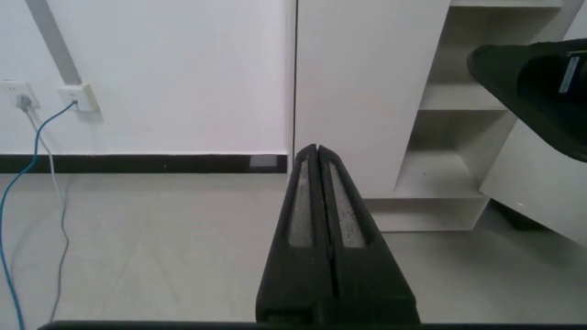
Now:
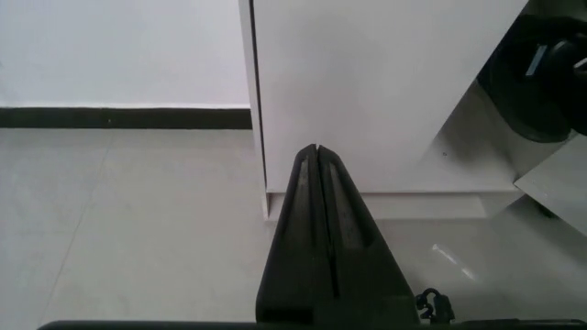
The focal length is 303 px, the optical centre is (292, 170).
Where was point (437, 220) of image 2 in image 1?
[429, 233]
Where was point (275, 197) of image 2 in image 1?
hidden
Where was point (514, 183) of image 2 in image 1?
[478, 190]
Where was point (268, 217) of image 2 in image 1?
hidden
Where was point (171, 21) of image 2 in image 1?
[227, 90]
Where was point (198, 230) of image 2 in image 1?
[236, 242]
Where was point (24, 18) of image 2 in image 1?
[132, 90]
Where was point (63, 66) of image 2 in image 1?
[146, 122]
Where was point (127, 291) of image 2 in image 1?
[179, 287]
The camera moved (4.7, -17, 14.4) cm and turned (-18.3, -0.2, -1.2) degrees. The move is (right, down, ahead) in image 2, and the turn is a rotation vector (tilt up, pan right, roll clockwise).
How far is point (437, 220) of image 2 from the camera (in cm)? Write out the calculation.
Same point in image 1: (429, 233)
Lens distortion: small
Without the rotation = (429, 233) rotated by (18.3, 0.2, 1.2) degrees = (428, 138)
Disparity in y = 138 − 220 = -82 px
Pixels from centre = 138 − 170 = -32 px
Depth = (focal length × move down − pixels from centre × move ahead) / disparity = (303 × (-17) − (-32) × 14.4) / (-82) = (-5151 − (-460.8)) / (-82) = -4690.2 / (-82) = 57.2 cm
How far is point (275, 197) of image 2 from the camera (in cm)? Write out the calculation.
Same point in image 1: hidden, so can't triangulate
Depth by eye ≈ 55.1 cm
